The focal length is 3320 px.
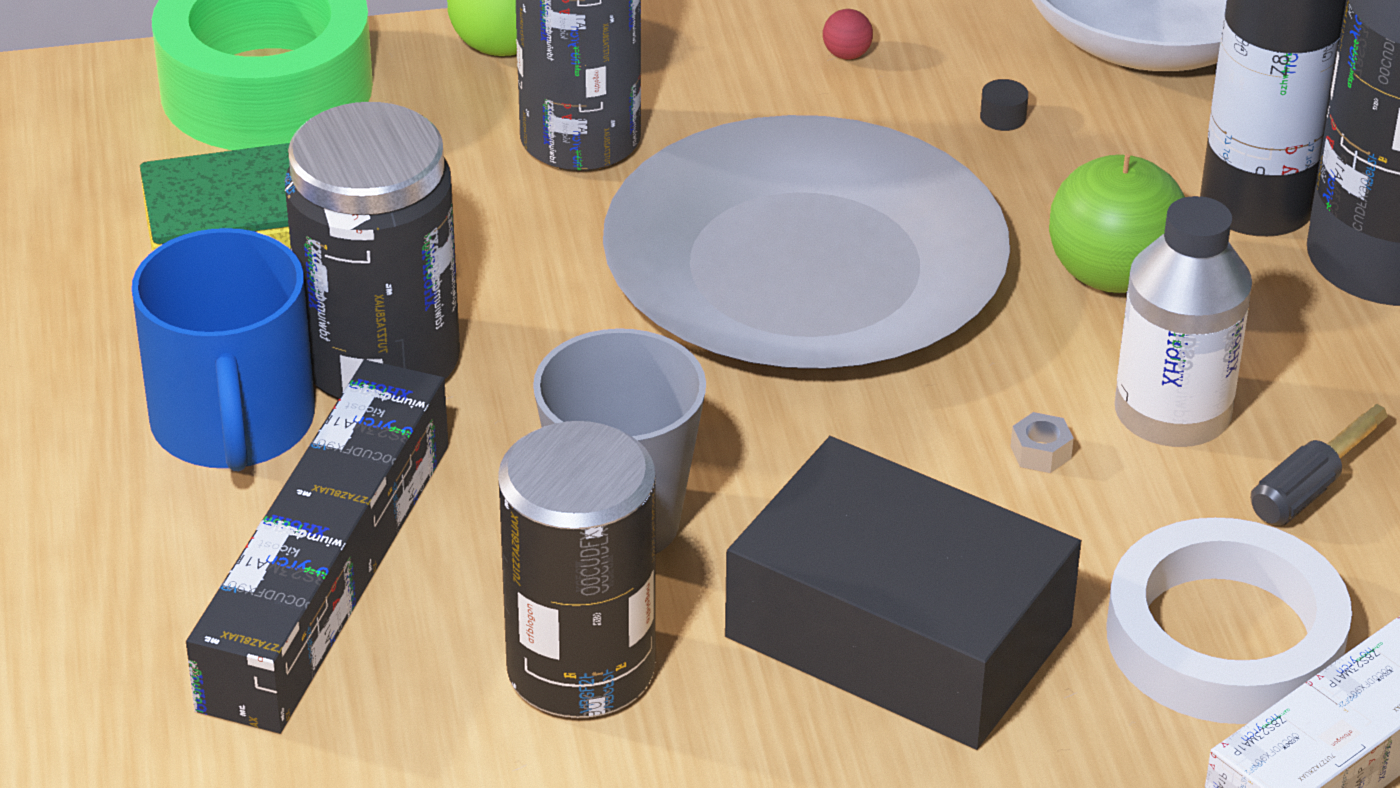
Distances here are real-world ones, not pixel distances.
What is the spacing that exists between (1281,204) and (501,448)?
16.82 inches

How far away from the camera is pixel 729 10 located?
1.865 meters

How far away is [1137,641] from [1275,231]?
13.21 inches

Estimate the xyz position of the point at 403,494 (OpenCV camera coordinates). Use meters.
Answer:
(-0.137, 0.046, 1.536)

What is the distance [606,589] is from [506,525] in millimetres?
50

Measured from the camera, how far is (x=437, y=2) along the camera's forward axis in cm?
216.8

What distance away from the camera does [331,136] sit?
155.3 centimetres

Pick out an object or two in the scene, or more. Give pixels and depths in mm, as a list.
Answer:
- cap (1004, 104): 1772 mm
- ball (847, 34): 1811 mm

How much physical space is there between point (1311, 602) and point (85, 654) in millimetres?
548

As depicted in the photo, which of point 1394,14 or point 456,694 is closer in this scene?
point 456,694

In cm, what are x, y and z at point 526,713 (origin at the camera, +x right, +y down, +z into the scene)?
(-7.6, 14.0, 145.6)

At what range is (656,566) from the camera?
5.009 feet

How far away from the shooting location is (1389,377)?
5.354ft

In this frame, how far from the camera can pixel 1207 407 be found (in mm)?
1578

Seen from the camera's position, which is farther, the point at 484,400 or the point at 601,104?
the point at 601,104

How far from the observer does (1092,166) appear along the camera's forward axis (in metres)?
1.657

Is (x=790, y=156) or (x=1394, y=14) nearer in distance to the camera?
(x=1394, y=14)

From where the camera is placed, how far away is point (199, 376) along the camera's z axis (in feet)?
5.043
